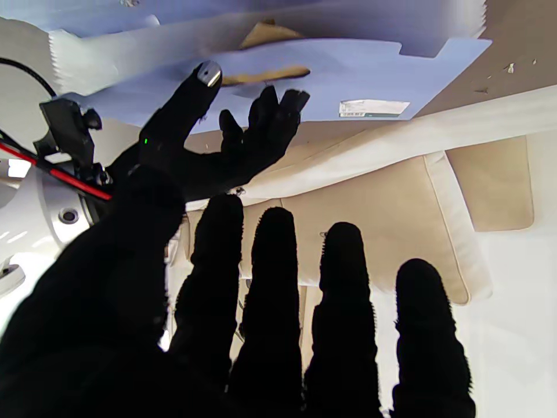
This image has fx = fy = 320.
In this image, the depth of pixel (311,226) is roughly 65.9 cm.
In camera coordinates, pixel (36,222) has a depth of 21.2 cm.
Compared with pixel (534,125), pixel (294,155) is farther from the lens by 34.5 cm.
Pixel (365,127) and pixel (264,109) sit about 32.7 cm from each other.
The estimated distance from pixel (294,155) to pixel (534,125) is 43.6 cm.
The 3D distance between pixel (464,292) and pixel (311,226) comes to 31.0 cm.
